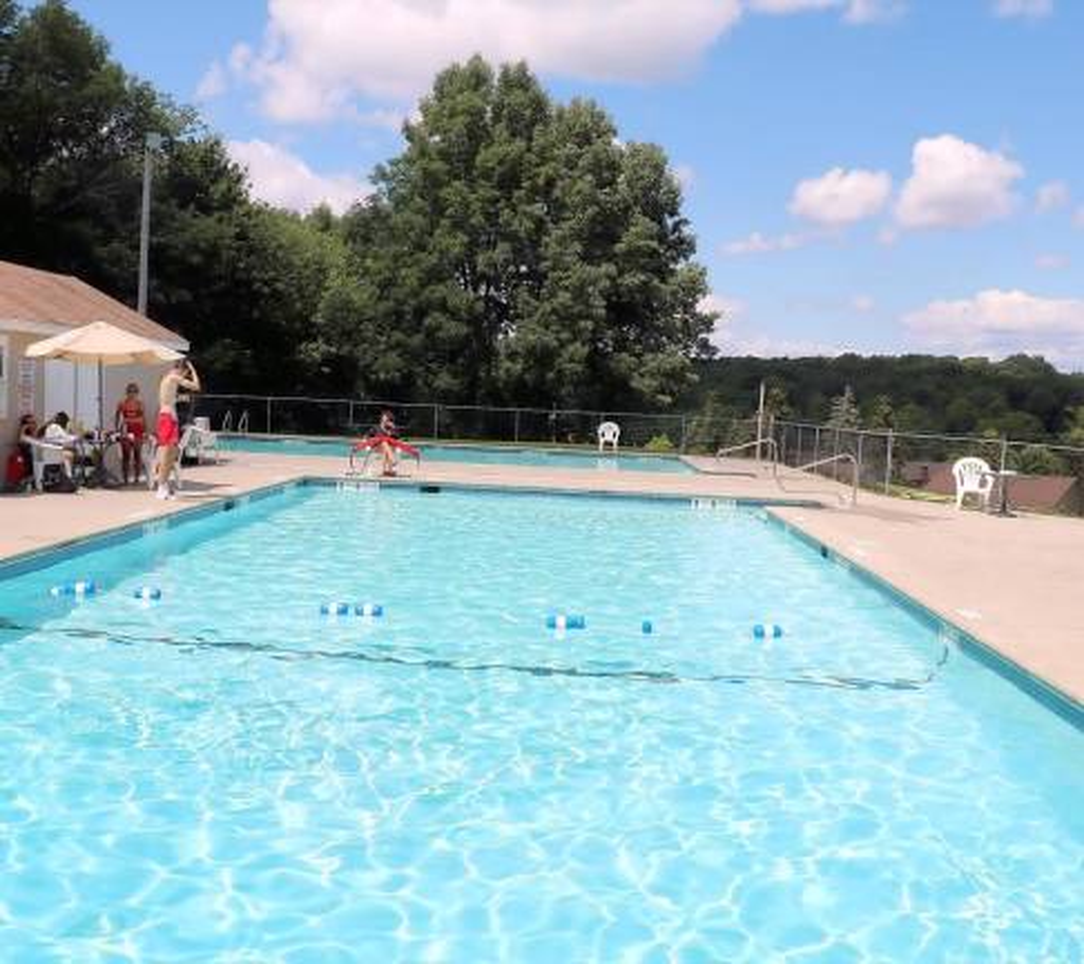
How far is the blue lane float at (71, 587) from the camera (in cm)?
908.6
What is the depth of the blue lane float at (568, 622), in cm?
882.8
